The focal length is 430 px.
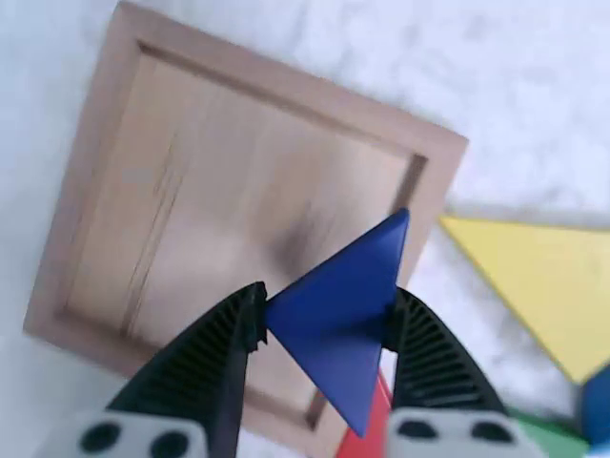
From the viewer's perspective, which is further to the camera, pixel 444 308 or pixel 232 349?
pixel 444 308

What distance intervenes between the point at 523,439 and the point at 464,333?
8.7cm

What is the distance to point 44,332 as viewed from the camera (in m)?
0.163

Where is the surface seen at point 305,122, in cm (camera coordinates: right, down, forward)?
(0.2, -3.2, 14.1)

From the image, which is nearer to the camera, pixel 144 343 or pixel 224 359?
pixel 224 359

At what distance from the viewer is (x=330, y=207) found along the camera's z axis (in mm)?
149

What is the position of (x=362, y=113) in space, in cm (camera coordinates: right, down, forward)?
(2.0, -3.5, 13.9)

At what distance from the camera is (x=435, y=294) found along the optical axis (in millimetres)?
154

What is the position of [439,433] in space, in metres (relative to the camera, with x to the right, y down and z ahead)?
(0.024, 0.036, 0.074)

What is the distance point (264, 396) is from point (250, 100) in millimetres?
106

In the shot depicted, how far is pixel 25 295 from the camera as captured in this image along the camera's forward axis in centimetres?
16.8

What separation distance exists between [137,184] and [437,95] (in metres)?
0.106

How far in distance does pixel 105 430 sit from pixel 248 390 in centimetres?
9.2

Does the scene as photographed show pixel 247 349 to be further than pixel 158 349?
No

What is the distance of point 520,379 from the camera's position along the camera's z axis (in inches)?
6.18

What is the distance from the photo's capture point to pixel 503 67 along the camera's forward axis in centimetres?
13.8

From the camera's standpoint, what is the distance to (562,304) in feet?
0.476

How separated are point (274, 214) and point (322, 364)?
2.18 inches

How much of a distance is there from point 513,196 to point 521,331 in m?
0.049

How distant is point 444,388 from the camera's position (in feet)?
0.281

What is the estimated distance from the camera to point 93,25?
14.7 cm
